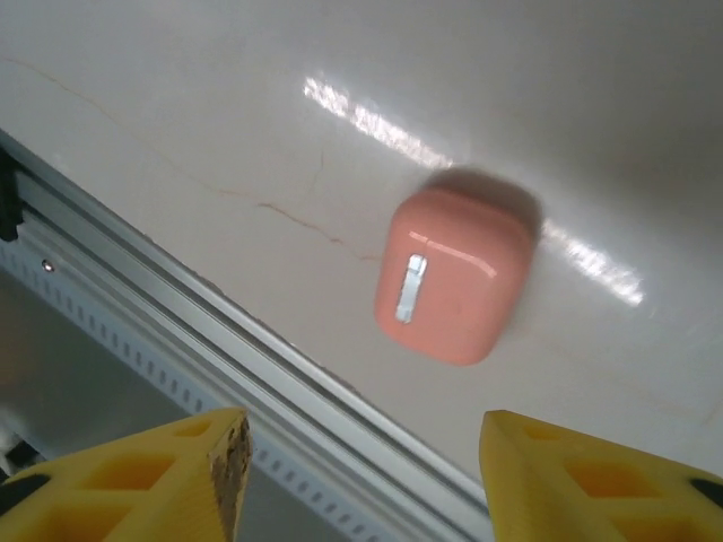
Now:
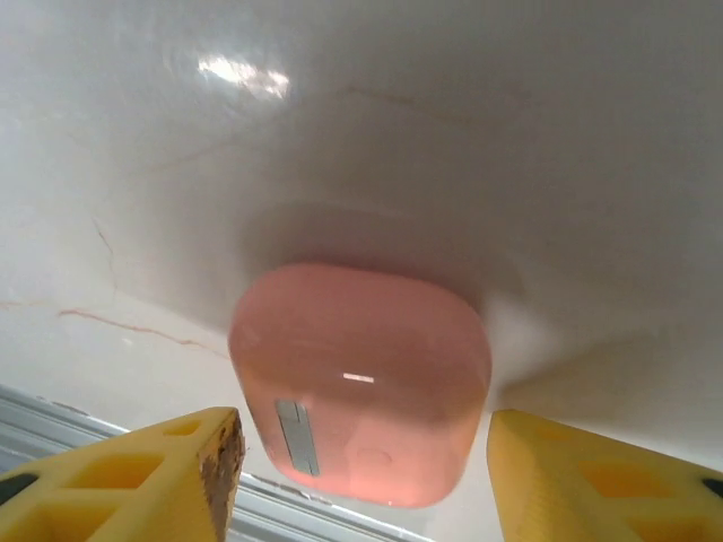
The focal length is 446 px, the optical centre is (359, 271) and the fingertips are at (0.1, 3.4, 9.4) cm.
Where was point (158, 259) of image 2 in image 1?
[348, 178]
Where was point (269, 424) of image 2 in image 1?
[392, 279]
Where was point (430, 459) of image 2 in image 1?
[484, 314]
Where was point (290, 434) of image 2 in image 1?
[408, 282]
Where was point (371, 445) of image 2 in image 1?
[453, 296]
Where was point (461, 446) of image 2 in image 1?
[504, 308]
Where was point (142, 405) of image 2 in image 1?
[272, 292]
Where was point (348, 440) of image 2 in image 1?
[441, 291]
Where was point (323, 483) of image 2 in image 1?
[406, 333]
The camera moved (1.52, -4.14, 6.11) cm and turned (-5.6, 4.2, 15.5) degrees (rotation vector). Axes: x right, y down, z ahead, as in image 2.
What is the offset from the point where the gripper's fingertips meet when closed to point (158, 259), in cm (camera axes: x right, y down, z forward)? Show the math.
In image 1: (348, 178)
Lens distortion: small
Corrected for the turn = (348, 178) rotated by (5.6, -4.2, -15.5) degrees = (284, 142)
Shift in x = 284 - 158 = 126 px
Pixels from centre = 284 - 359 = -75 px
Depth = (focal length * move right - pixels from centre * move ahead) / shift = (446 * 1.52 - (-75) * 6.11) / 126 = (677.92 - (-458.25)) / 126 = 1136.17 / 126 = 9.0 cm
Right of the camera = (x - centre x) * depth / focal length = (158 - 359) * 9.0 / 446 = -4.1 cm
Down from the camera = (y - centre y) * depth / focal length = (259 - 271) * 9.0 / 446 = -0.2 cm
From the fingertips = (right, down, depth) - fingertips = (-4.1, -0.2, 9.0) - (0.1, 3.4, 9.4) = (-4.2, -3.6, -0.4) cm
Between the fingers? no
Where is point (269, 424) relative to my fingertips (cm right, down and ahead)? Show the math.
In image 1: (392, 279)
Lens distortion: small
Corrected for the turn = (392, 279) rotated by (5.6, -4.2, -15.5) degrees = (355, 231)
Shift in y = 231 - 424 = -193 px
Pixels from centre = 231 - 271 = -40 px
Depth = (focal length * move down - pixels from centre * move ahead) / shift = (446 * (-4.14) - (-40) * 6.11) / (-193) = (-1846.44 - (-244.4)) / (-193) = -1602.04 / (-193) = 8.3 cm
Right of the camera = (x - centre x) * depth / focal length = (269 - 359) * 8.3 / 446 = -1.7 cm
Down from the camera = (y - centre y) * depth / focal length = (424 - 271) * 8.3 / 446 = 2.8 cm
From the fingertips = (right, down, depth) - fingertips = (-1.7, 2.8, 8.3) - (0.1, 3.4, 9.4) = (-1.8, -0.6, -1.1) cm
Between the fingers? yes
